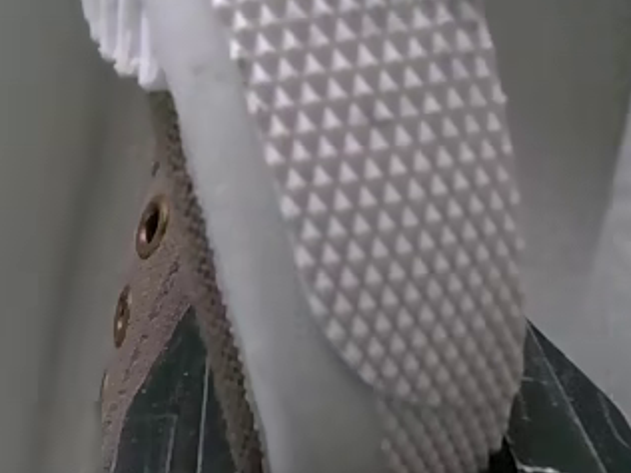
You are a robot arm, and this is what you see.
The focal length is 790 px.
The real-world distance between point column 560, row 436 and point column 180, row 454 is approximately 0.03 m.
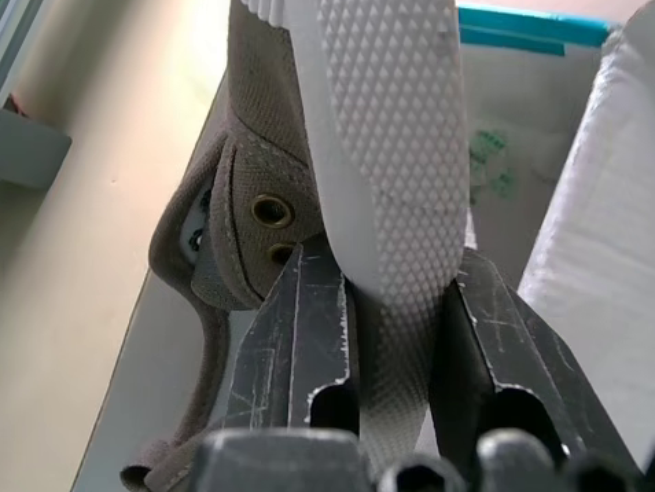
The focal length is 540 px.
The real-world distance between point column 13, row 73 and point column 37, row 155 is approximately 0.06 m.
